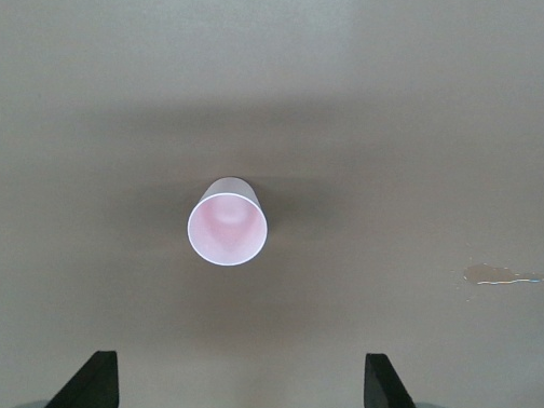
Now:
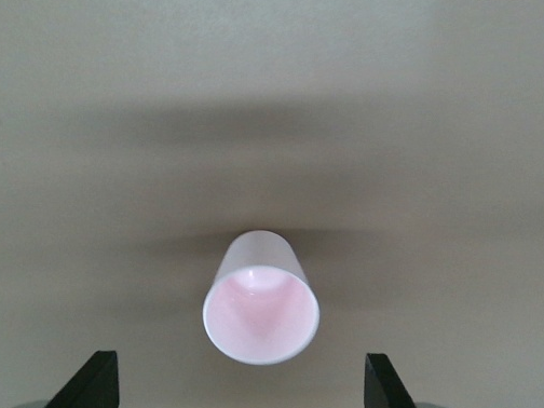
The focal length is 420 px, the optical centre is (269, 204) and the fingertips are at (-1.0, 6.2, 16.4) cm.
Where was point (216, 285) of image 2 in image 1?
[196, 210]
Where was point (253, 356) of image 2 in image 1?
[222, 261]
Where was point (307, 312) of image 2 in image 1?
[261, 231]
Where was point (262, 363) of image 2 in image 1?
[229, 265]
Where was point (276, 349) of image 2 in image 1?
[240, 257]
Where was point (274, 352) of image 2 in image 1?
[238, 259]
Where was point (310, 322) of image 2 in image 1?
[263, 237]
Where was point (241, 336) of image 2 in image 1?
[214, 248]
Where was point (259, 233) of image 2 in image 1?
[230, 179]
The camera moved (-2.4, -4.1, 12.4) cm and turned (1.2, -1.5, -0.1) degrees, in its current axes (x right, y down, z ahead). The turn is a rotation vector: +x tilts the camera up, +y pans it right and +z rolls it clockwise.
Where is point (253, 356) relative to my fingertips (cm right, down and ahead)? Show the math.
In image 1: (222, 261)
Lens distortion: small
Corrected for the turn = (222, 261) rotated by (-1.2, 1.5, 0.1) degrees = (233, 270)
Shift in y = 270 - 356 = -86 px
Pixels from centre = 270 - 204 = 66 px
Depth = (focal length * move down - pixels from centre * move ahead) / shift = (420 * (-4.1) - 66 * 12.4) / (-86) = (-1722 - 818.4) / (-86) = -2540.4 / (-86) = 29.5 cm
Right of the camera = (x - centre x) * depth / focal length = (253 - 269) * 29.5 / 420 = -1.1 cm
Down from the camera = (y - centre y) * depth / focal length = (356 - 204) * 29.5 / 420 = 10.7 cm
From the fingertips = (right, down, depth) - fingertips = (-1.1, 10.7, 29.5) - (-1.0, 6.2, 16.4) = (-0.1, 4.5, 13.1) cm
Would the fingertips close on that exact spot? no
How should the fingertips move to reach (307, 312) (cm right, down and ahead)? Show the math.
In image 1: (261, 231)
Lens distortion: small
Corrected for the turn = (261, 231) rotated by (-1.2, 1.5, 0.1) degrees = (272, 240)
Shift in y = 240 - 312 = -72 px
Pixels from centre = 240 - 204 = 36 px
Depth = (focal length * move down - pixels from centre * move ahead) / shift = (420 * (-4.1) - 36 * 12.4) / (-72) = (-1722 - 446.4) / (-72) = -2168.4 / (-72) = 30.1 cm
Right of the camera = (x - centre x) * depth / focal length = (307 - 269) * 30.1 / 420 = 2.7 cm
Down from the camera = (y - centre y) * depth / focal length = (312 - 204) * 30.1 / 420 = 7.7 cm
From the fingertips = (right, down, depth) - fingertips = (2.7, 7.7, 30.1) - (-1.0, 6.2, 16.4) = (3.7, 1.5, 13.7) cm
Would the fingertips close on that exact spot? no
